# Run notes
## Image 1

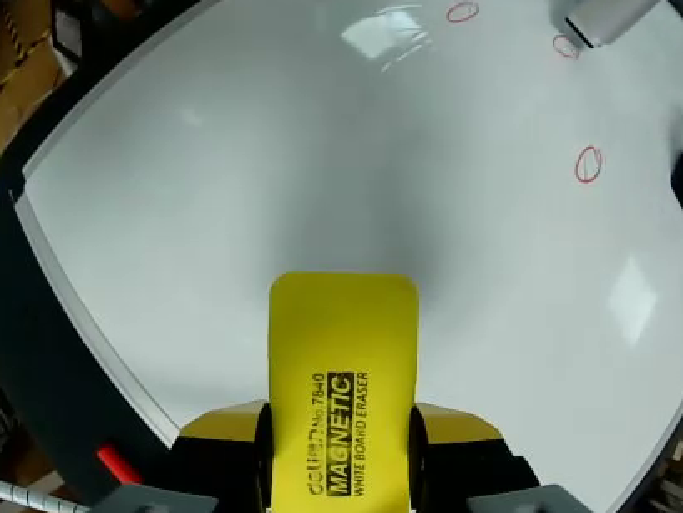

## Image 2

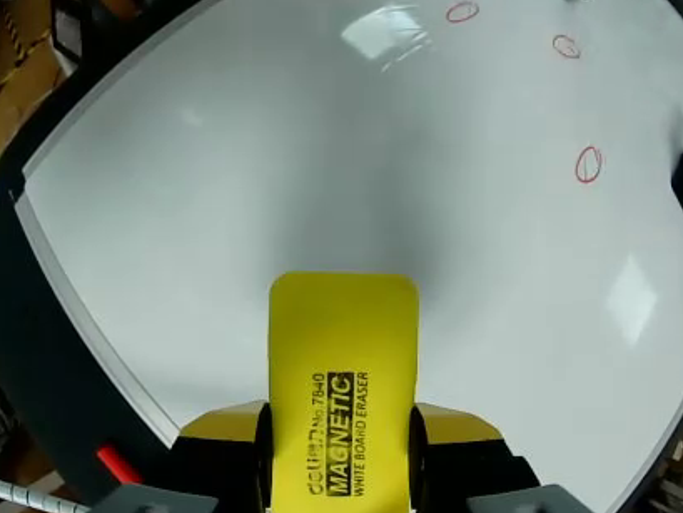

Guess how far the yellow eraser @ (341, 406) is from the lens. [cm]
Looks like 9.4 cm.

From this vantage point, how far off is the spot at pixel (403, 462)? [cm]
It's about 9.1 cm away.

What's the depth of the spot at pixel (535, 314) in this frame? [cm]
Somewhere near 20.5 cm.

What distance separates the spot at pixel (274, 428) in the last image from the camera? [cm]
Roughly 9.2 cm from the viewpoint.

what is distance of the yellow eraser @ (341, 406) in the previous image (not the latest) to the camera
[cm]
Approximately 9.4 cm.

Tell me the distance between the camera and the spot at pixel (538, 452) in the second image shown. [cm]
19.5 cm, roughly.

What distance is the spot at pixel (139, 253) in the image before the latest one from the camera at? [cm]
The camera is 19.8 cm from the spot at pixel (139, 253) in the image before the latest one.

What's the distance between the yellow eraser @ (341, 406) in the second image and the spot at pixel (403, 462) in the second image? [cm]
They're about 2.6 cm apart.

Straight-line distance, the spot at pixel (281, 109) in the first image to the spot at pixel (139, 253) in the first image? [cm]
roughly 13.0 cm

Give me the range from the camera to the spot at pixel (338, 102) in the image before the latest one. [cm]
Roughly 21.4 cm.

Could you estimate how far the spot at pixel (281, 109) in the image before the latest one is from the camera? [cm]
About 21.2 cm from the camera.

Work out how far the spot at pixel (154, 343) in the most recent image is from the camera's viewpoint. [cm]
Close to 19.3 cm.

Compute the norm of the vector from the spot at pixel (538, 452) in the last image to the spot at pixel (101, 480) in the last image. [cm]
Just about 32.8 cm.

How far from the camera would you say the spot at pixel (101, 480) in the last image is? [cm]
Estimated at 18.2 cm.

